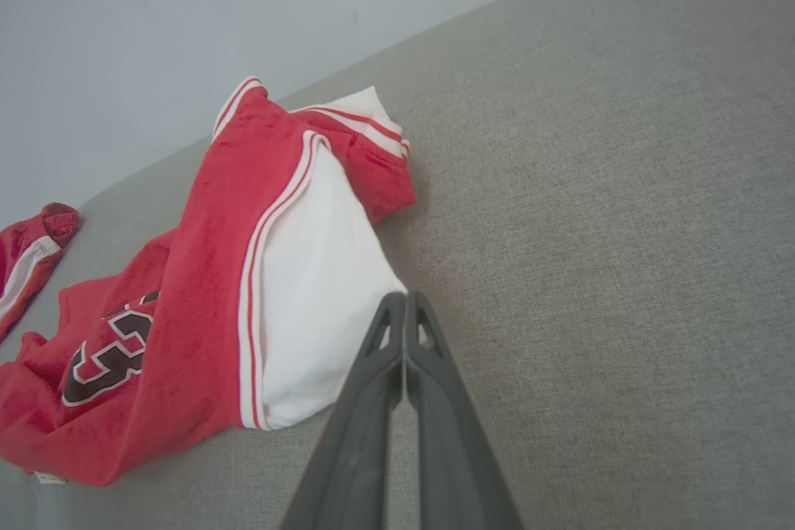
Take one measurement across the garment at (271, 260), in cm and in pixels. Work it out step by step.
Physical size ≈ 27.0 cm
Edge pixels: (79, 481), (391, 123)
Apparent size = √((391 - 79)² + (481 - 123)²) = 475 px
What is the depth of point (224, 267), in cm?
17.2
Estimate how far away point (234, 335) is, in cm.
16.8
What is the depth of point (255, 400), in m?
0.162
